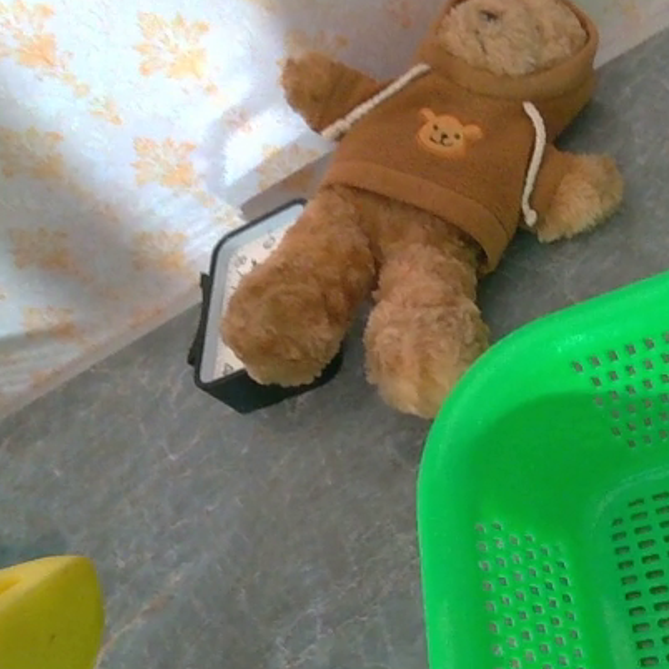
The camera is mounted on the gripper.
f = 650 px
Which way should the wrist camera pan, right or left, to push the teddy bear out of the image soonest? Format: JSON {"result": "left"}
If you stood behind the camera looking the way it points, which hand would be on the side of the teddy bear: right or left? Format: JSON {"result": "right"}
